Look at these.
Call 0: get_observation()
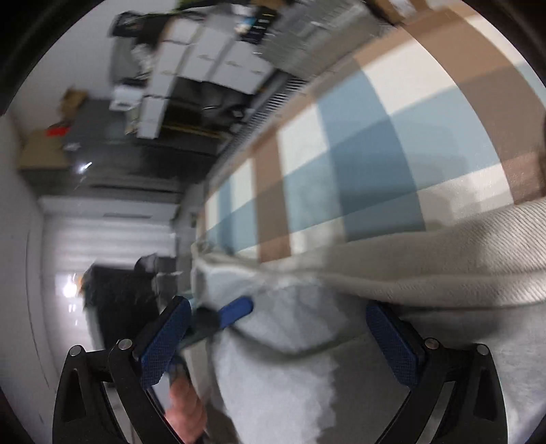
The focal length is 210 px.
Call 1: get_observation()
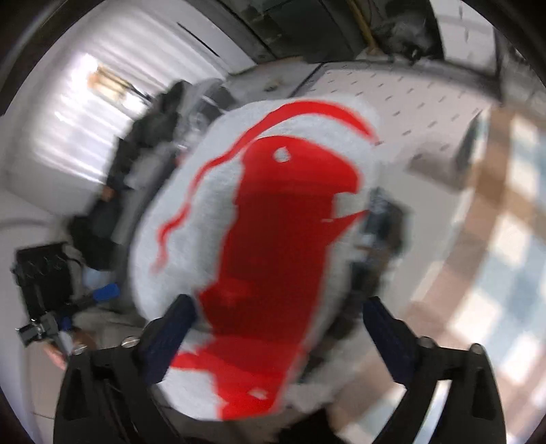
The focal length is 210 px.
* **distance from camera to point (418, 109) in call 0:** 0.1 m.
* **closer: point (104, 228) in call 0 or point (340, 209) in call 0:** Point (340, 209) in call 0.
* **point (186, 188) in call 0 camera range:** 2.1 m.
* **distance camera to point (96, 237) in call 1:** 0.9 m.
